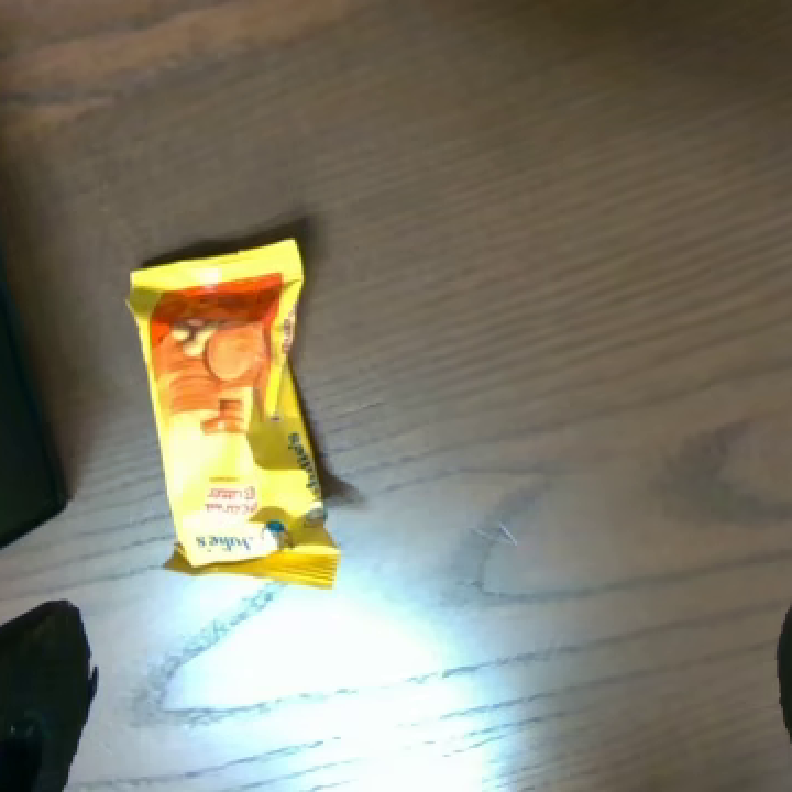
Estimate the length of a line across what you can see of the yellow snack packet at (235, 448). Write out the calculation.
Real span ≈ 11.1 cm
Endpoints: (211, 259), (252, 575)
Span in pixels = sqrt((252 - 211)^2 + (575 - 259)^2) = 319 px
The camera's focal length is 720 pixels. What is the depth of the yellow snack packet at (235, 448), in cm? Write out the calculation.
Depth = focal length * real span / span in pixels = 720 * 11.1 / 319 = 25.1 cm
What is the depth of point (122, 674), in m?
0.286
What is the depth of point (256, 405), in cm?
24.1
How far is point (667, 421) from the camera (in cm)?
26.8
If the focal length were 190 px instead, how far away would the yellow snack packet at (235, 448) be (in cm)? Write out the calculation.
Depth = focal length * real span / span in pixels = 190 * 11.1 / 319 = 6.6 cm
